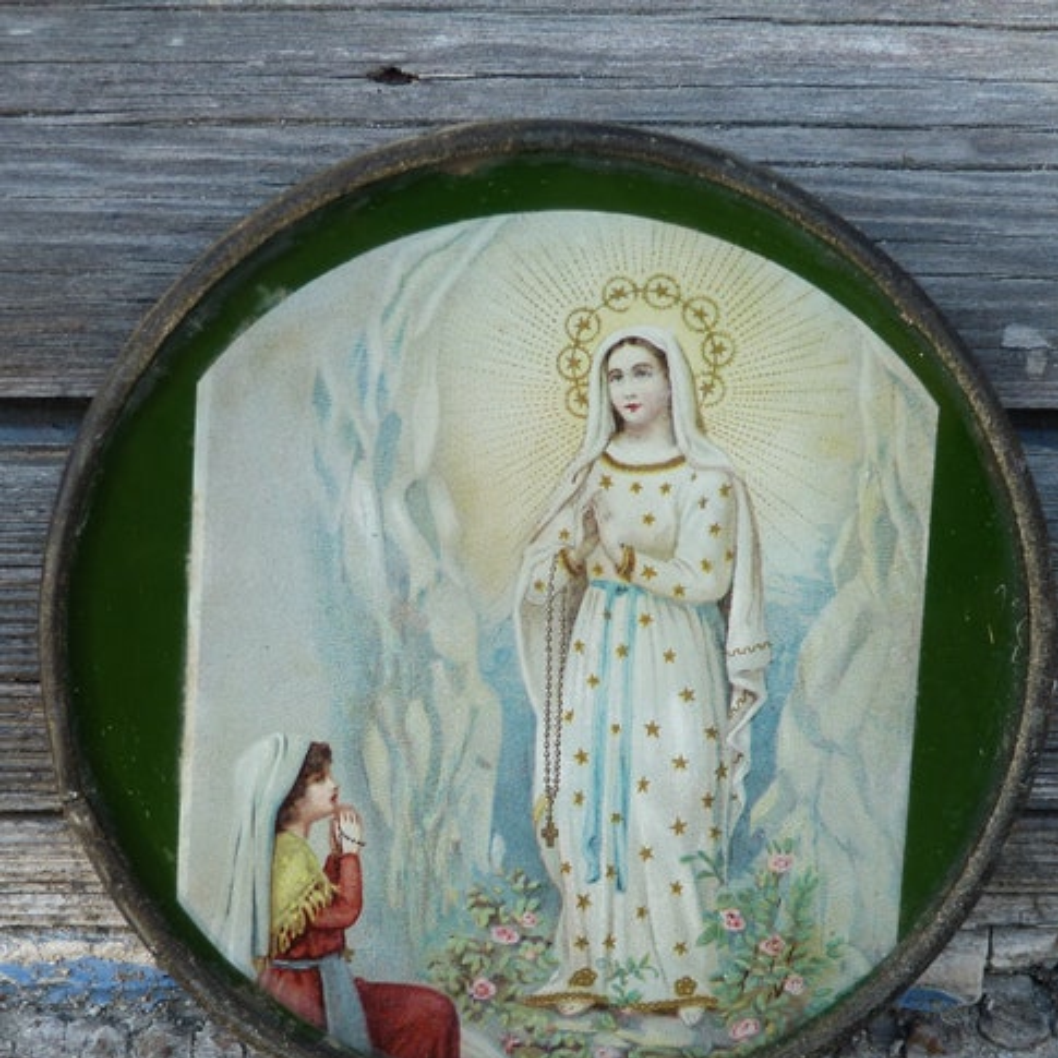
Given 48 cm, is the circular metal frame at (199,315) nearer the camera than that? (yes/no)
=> yes
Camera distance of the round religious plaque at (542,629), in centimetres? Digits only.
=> 30.9
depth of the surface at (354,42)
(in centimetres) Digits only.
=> 32.1
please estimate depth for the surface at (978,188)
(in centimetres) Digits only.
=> 32.2
